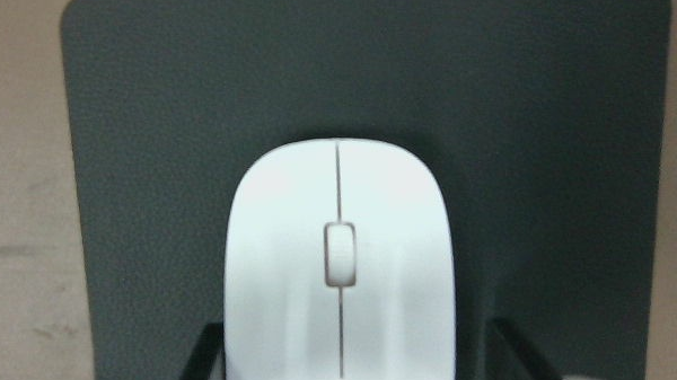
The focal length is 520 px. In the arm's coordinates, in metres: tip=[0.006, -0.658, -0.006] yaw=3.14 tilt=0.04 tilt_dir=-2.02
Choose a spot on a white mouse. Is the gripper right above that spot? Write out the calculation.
White mouse: at (340, 316)
Spot straight below the gripper: (356, 341)
Gap right in the image ~ -0.006 m
Gap up in the image ~ 0.019 m
Image right, in the arm's axes = (cos(yaw), sin(yaw)) = (cos(3.14), sin(3.14)) = (-1.000, 0.002)
Image up, in the arm's axes = (-sin(yaw), cos(yaw)) = (-0.002, -1.000)
Move = gap right * image right + gap up * image up = -0.006 * (-1.000, 0.002) + 0.019 * (-0.002, -1.000) = (0.006, -0.019) m
New position = tip + move = (0.006, -0.658) + (0.006, -0.019) = (0.012, -0.677) m
Length of the move = sqrt(0.006**2 + (-0.019)**2) = 0.01992 m
Lined up (within 0.02 m)? 0.01992 < 0.02, so yes
